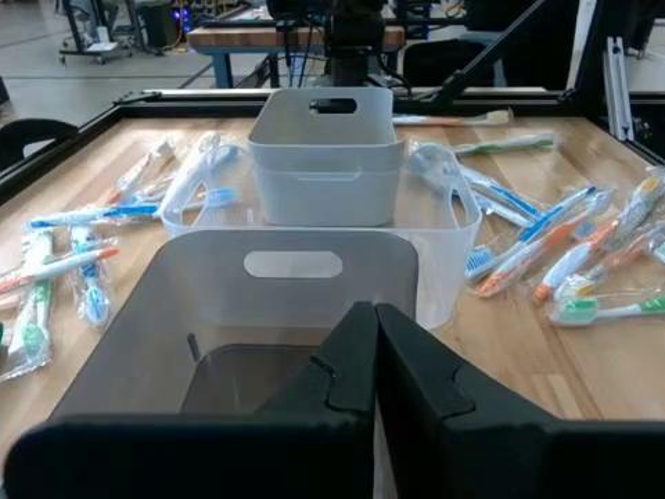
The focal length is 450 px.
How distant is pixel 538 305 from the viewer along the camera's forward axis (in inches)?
13.12

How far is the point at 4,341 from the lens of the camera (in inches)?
12.23

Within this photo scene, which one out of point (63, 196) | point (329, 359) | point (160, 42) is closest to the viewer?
point (329, 359)

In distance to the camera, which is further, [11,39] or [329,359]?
[11,39]

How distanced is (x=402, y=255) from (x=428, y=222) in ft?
0.597

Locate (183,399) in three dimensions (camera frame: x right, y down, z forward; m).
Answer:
(-0.092, 0.093, 0.275)

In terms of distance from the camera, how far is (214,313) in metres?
0.306

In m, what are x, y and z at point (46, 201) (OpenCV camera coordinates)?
(-0.324, -0.054, 0.505)

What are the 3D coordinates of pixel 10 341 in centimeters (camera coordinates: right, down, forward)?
(-22.5, 6.4, 31.0)

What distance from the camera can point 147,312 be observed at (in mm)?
244

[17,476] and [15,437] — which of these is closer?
[17,476]

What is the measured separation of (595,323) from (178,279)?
28.5cm

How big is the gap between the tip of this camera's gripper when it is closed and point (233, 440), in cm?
7.8

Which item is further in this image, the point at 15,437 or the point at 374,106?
the point at 374,106

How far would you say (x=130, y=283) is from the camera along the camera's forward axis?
373mm

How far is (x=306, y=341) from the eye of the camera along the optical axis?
31.4cm

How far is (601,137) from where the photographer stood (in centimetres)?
64.3

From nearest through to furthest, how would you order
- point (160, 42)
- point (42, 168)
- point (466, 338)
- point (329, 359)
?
point (329, 359) < point (466, 338) < point (42, 168) < point (160, 42)

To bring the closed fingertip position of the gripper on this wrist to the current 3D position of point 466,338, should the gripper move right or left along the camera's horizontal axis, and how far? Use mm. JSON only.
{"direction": "right", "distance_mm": 81}

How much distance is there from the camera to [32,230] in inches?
16.65

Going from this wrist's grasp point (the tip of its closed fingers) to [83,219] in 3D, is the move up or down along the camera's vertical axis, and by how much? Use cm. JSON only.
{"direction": "up", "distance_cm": 4.9}

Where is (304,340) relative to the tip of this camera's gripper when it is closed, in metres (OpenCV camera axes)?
(-0.030, 0.044, 0.206)

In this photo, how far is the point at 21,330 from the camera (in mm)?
310

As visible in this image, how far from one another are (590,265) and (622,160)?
0.948 ft

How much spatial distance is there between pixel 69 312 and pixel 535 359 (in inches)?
13.21

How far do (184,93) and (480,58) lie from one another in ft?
1.737

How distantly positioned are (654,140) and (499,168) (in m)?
0.397
